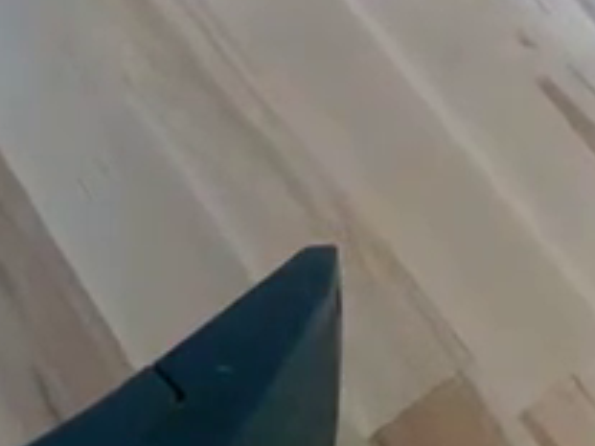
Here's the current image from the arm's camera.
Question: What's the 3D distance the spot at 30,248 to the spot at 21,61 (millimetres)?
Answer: about 69 mm

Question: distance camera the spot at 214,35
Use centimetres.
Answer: about 33.9 cm

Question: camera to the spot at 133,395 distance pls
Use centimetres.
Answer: about 7.2 cm

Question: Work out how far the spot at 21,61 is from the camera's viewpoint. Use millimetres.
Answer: about 323 mm

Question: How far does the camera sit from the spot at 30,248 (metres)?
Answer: about 0.296 m

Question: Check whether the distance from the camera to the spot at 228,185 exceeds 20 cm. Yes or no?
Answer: yes

